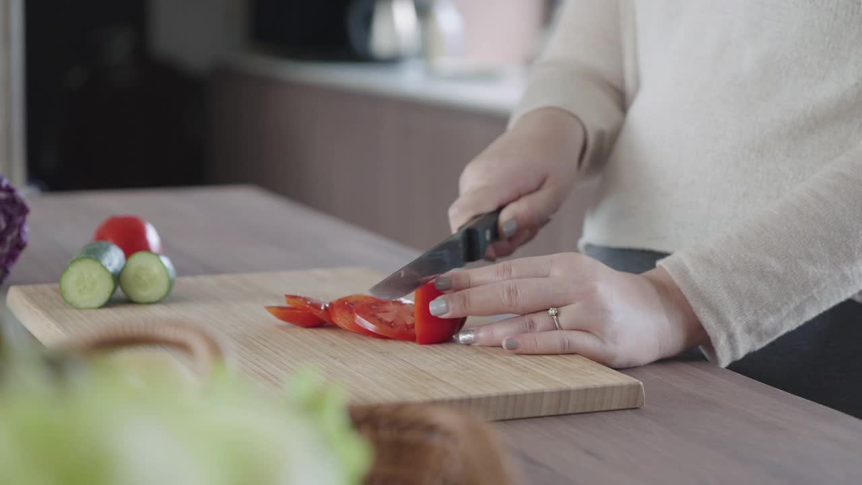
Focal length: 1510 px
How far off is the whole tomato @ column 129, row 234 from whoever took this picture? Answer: approximately 125.0 centimetres
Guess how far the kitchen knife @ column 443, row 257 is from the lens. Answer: approximately 112.5 centimetres
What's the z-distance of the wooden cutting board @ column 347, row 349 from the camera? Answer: approximately 103.8 centimetres
